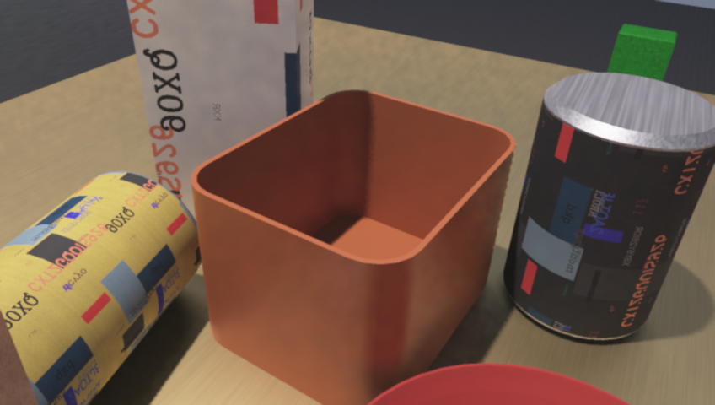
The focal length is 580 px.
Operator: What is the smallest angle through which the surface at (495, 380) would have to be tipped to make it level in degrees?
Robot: 55°
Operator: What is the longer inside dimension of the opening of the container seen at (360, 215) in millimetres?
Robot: 123 mm
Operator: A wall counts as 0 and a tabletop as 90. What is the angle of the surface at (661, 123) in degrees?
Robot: 90°
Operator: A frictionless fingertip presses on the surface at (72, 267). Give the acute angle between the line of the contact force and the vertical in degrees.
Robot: 27°
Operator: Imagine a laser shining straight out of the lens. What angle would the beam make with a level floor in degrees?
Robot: 33°
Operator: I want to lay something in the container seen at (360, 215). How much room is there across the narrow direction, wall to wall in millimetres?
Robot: 98 mm
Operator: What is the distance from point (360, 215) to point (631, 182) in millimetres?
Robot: 168 mm
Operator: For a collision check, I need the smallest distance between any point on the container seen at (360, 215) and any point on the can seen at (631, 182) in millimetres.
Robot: 8 mm
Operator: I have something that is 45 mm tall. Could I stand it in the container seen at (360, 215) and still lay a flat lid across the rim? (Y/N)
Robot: Y
